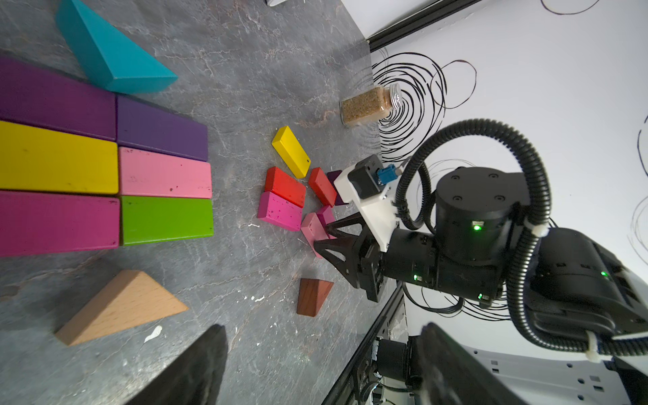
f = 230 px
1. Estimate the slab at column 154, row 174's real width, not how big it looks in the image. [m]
Best guess: 0.028 meters.
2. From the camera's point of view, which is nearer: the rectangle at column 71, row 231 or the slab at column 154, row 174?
I'd say the rectangle.
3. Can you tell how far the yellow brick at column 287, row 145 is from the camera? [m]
It's about 0.285 meters away.
